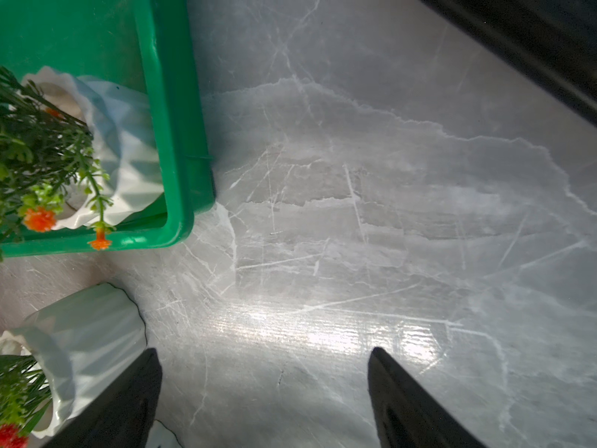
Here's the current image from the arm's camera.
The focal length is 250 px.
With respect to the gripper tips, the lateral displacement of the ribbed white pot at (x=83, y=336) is fifteen centimetres left.
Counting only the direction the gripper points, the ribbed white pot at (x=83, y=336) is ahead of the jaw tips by eight centimetres.
